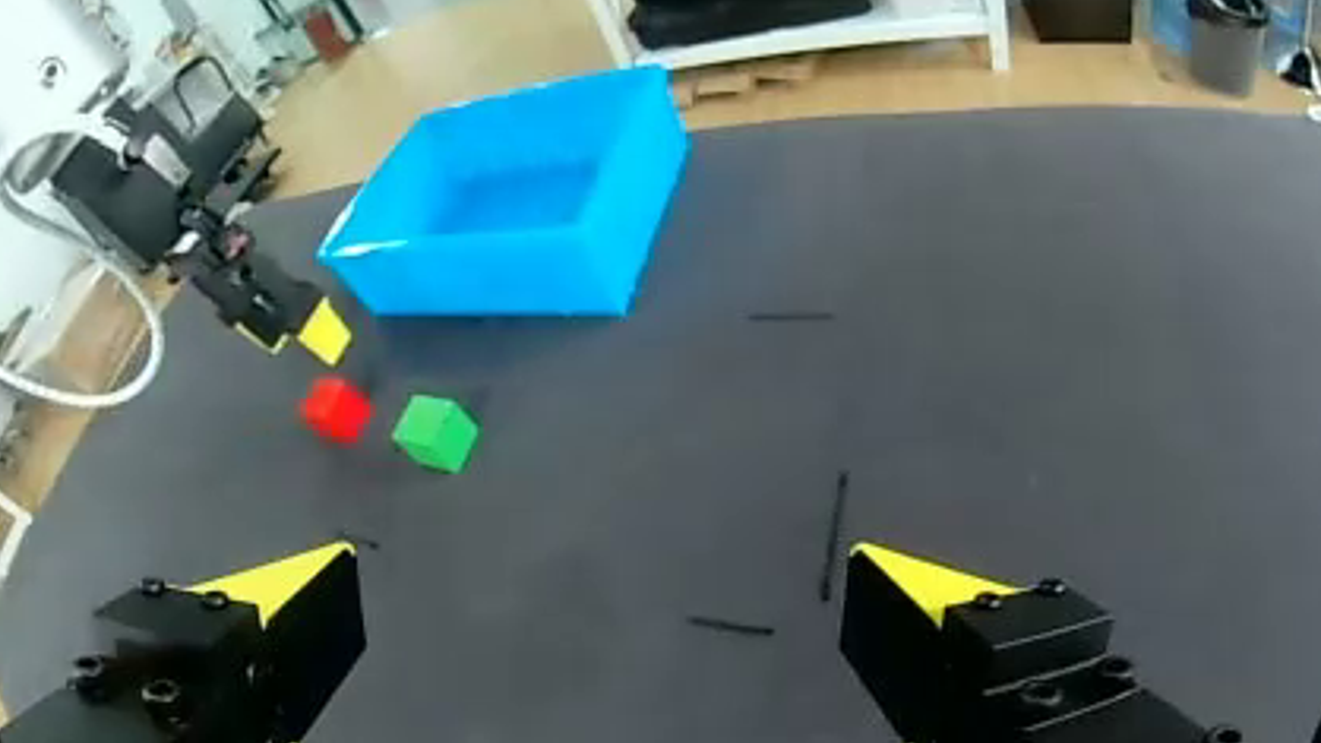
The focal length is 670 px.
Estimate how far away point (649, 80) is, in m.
0.416
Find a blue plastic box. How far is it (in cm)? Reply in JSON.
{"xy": [516, 203], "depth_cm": 51.0}
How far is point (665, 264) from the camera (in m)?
0.408
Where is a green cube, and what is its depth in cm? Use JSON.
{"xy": [440, 434], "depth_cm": 34.9}
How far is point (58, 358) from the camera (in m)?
2.447
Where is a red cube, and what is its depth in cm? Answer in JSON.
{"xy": [333, 409], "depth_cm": 39.8}
